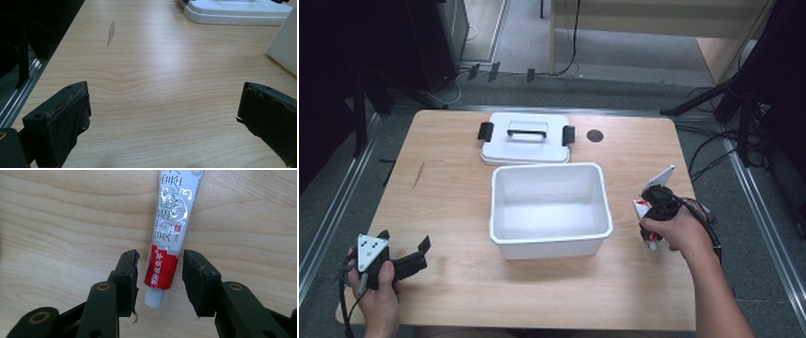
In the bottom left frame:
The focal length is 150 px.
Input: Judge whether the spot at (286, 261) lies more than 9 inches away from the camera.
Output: nope
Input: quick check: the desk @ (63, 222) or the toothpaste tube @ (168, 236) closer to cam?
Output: the toothpaste tube
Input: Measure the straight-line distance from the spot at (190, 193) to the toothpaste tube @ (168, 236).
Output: approx. 2.7 centimeters
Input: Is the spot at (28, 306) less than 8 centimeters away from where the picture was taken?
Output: nope
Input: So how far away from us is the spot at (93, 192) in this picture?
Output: approx. 10.5 centimeters
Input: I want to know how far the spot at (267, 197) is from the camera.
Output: approx. 10.2 centimeters
